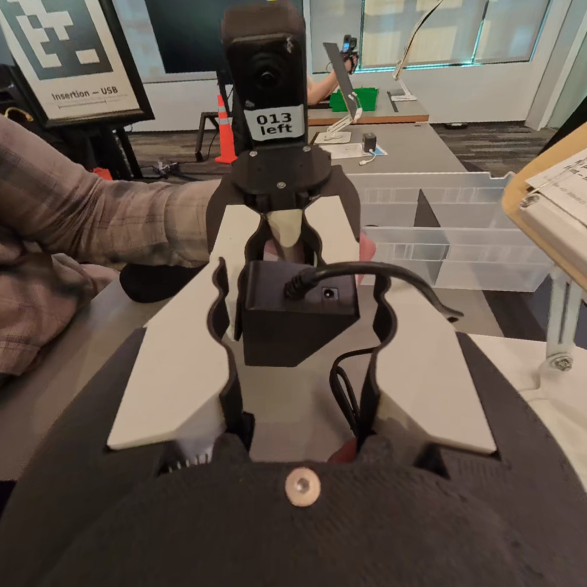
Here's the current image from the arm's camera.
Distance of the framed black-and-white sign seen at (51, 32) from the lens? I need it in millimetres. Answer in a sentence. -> From where the picture was taken, the framed black-and-white sign seen at (51, 32) is about 553 millimetres away.
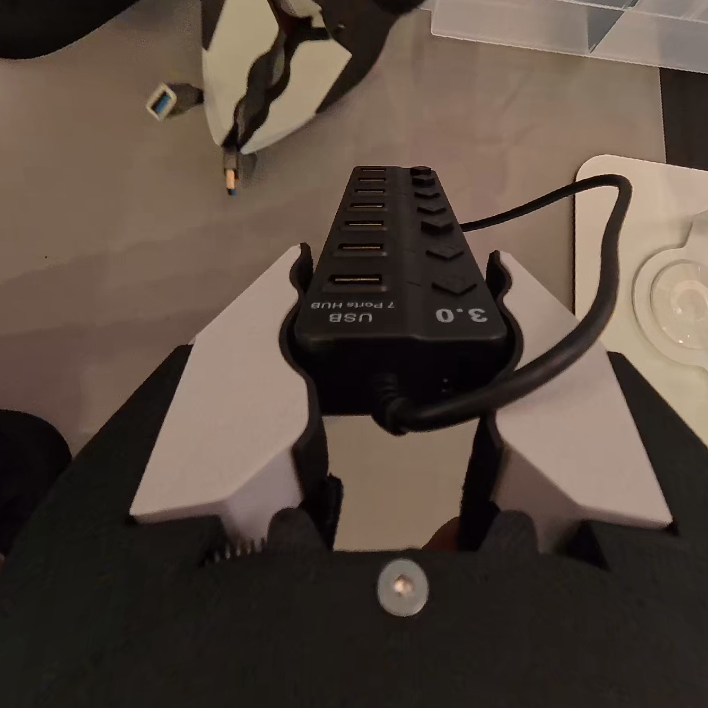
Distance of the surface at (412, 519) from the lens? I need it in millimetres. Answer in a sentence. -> From where the picture was taken, the surface at (412, 519) is about 276 millimetres away.
